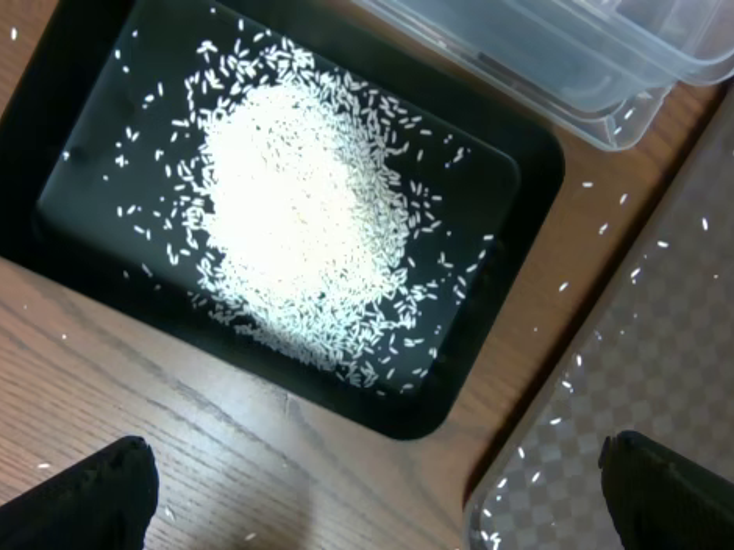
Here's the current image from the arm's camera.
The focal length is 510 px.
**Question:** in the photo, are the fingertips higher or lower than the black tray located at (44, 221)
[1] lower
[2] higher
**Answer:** [1] lower

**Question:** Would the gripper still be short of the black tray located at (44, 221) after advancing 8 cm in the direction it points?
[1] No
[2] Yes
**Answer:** [2] Yes

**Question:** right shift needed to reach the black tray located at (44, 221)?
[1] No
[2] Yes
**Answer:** [1] No

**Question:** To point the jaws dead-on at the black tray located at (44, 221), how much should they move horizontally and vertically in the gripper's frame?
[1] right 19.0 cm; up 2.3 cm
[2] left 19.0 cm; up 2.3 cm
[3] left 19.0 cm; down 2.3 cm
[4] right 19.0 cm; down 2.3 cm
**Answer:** [3] left 19.0 cm; down 2.3 cm

